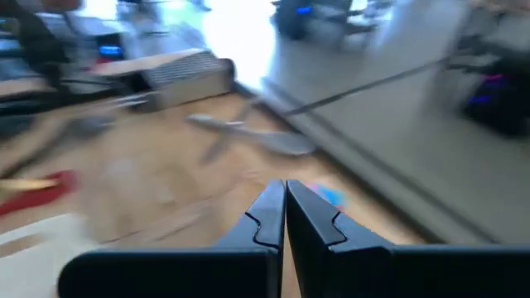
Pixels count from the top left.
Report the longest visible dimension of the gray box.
7.3 in.
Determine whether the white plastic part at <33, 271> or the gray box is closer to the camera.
The white plastic part.
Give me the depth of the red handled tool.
16.7 in.
